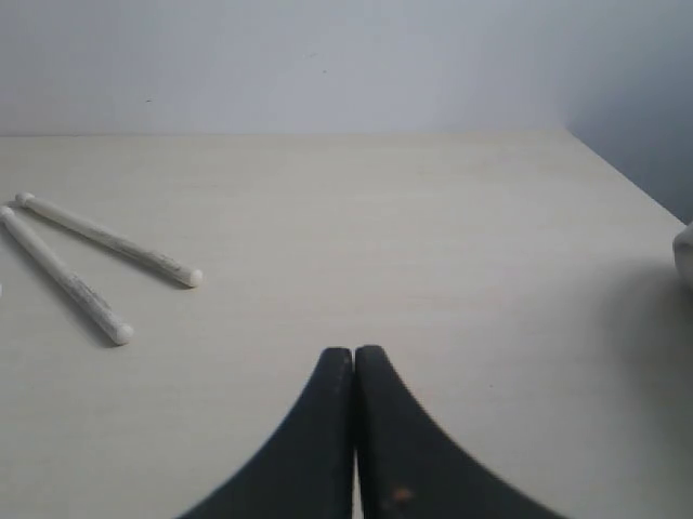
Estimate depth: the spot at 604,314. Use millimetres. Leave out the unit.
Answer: 419
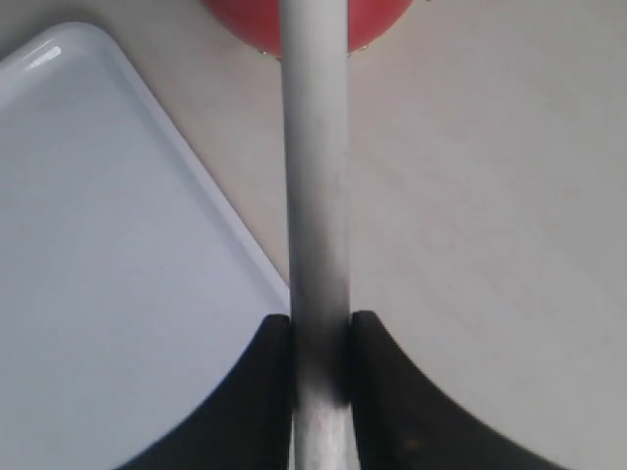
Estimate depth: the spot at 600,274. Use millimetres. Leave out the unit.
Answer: 271
